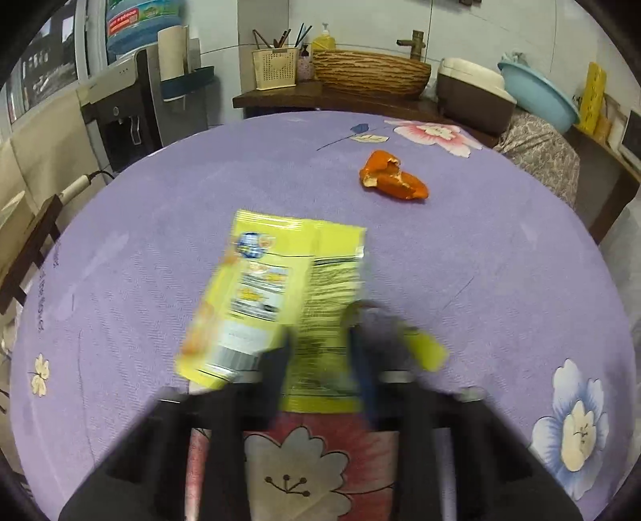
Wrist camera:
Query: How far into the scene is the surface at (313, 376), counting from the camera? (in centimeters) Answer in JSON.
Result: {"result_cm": 11.2}
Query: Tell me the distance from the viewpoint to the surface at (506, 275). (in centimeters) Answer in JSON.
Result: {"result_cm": 16.1}
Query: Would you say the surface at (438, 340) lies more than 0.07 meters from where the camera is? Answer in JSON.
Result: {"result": true}
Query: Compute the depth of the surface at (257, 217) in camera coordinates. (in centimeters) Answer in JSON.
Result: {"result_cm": 17.5}
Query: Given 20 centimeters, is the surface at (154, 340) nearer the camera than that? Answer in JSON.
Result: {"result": true}
